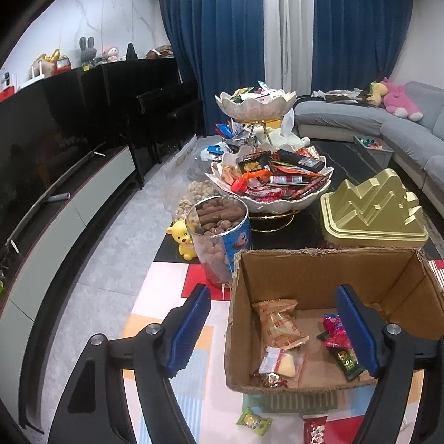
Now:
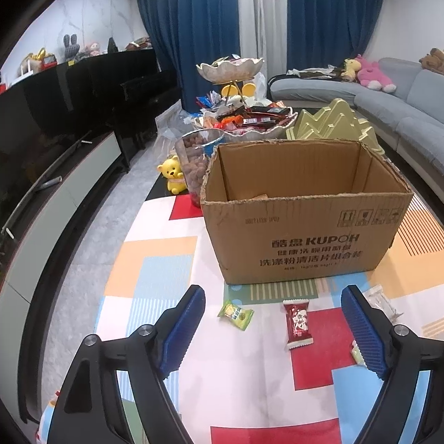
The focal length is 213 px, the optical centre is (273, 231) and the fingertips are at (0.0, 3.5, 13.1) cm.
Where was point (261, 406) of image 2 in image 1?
out of view
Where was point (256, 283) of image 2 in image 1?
[276, 393]
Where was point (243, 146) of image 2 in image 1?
[274, 255]
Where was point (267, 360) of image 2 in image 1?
out of view
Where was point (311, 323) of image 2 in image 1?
[327, 434]
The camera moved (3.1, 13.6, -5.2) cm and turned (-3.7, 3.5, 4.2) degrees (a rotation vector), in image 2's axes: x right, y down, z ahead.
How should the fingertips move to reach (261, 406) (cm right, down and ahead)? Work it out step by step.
In image 1: out of view, so can't triangulate
Depth by eye ≈ 18.4 cm
Right of the camera ≈ -1.4 cm
Down from the camera ≈ 20.3 cm
Offset = (right, down, depth) − fingertips = (-1.4, 20.3, 18.4) − (0.0, 3.5, 13.1) = (-1.4, 16.8, 5.3) cm
If I closed now, would that point be between the fingertips? no
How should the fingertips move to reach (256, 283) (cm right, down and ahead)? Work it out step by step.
In image 1: (276, 393)
Lens distortion: too large to triangulate
Depth by eye ≈ 29.5 cm
Right of the camera ≈ -2.4 cm
Down from the camera ≈ 7.4 cm
Offset = (right, down, depth) − fingertips = (-2.4, 7.4, 29.5) − (0.0, 3.5, 13.1) = (-2.4, 3.9, 16.4) cm
If I closed now, would that point be between the fingertips? no
